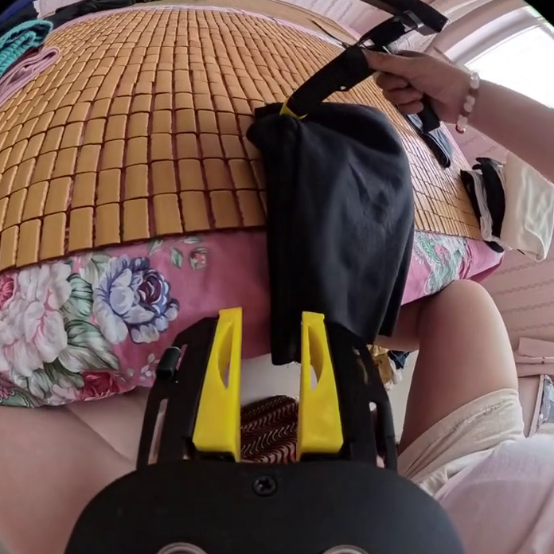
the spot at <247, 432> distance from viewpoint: 49.1 centimetres
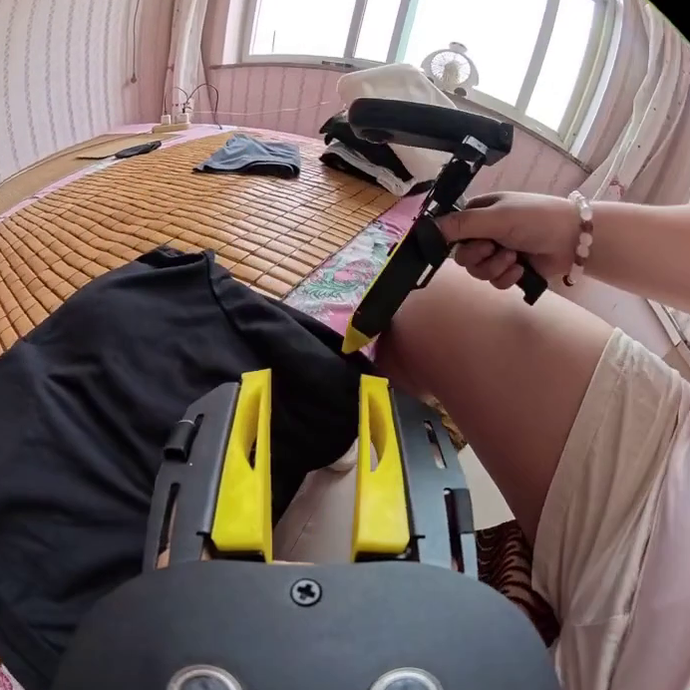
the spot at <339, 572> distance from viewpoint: 4.5 centimetres
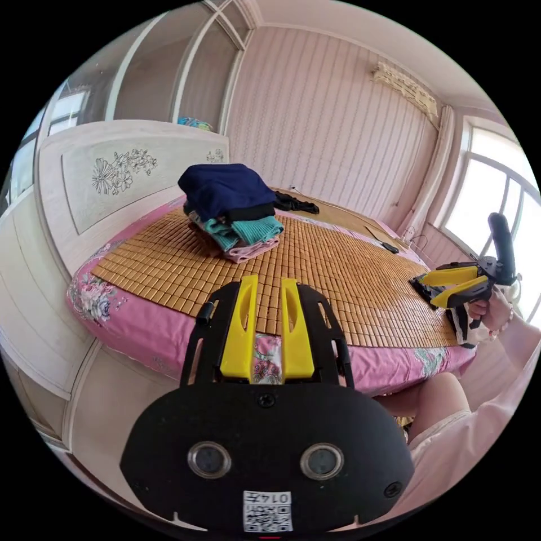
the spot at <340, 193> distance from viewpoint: 202.5 centimetres
